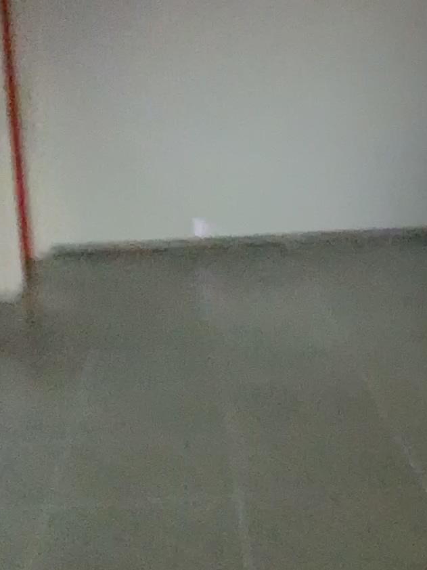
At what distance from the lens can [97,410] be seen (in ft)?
16.1

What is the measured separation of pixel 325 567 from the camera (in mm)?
3325

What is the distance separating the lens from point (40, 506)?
3877mm

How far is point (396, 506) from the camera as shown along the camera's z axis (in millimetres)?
3747

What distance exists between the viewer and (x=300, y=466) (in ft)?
13.6

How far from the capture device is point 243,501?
3.84m
